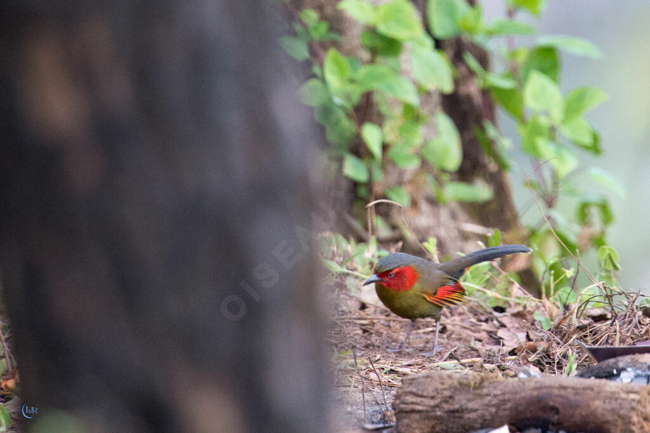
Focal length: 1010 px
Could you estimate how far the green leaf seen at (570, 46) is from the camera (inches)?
67.6
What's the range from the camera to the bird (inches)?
47.4
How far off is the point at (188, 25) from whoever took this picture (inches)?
25.4
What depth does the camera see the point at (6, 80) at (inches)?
25.1
